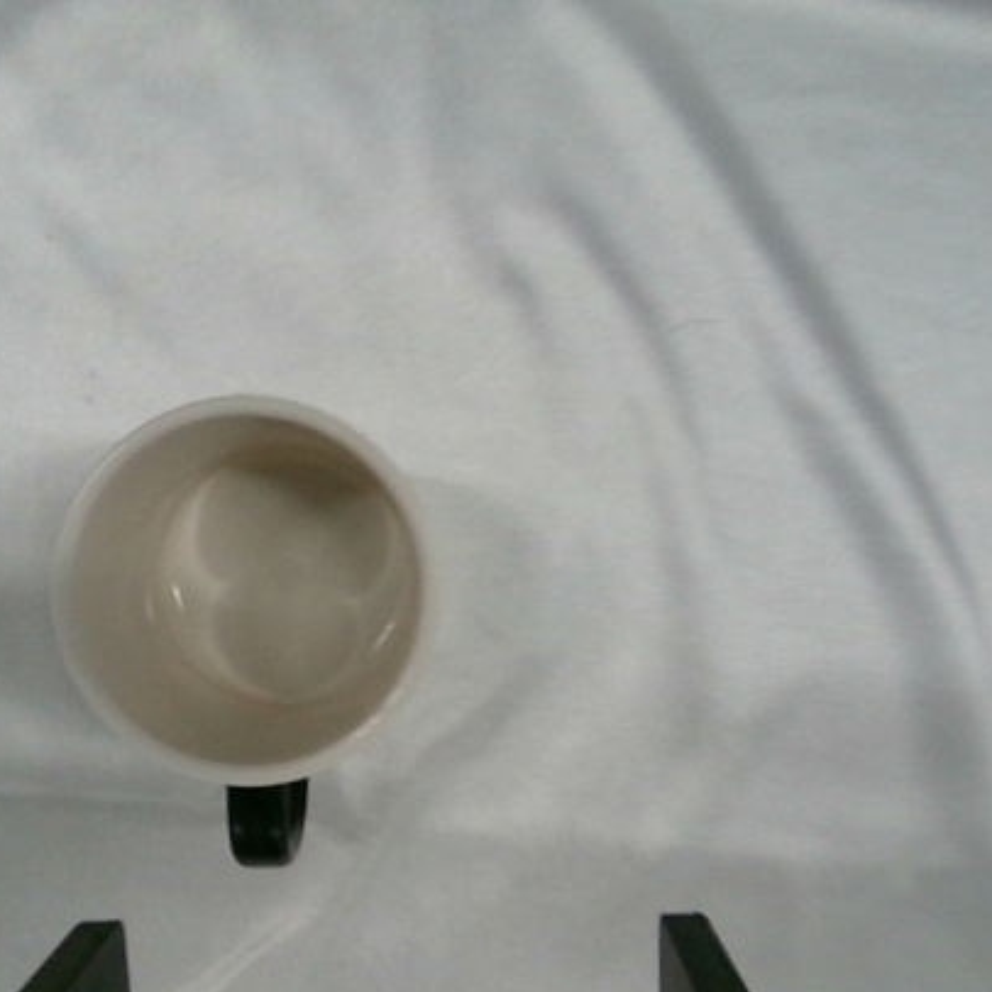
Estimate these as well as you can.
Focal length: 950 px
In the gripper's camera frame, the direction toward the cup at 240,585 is up.
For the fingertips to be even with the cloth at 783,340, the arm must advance 6.6 inches.
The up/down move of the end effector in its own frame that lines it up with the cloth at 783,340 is 4.9 inches up.
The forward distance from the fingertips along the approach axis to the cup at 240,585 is 6.1 inches.
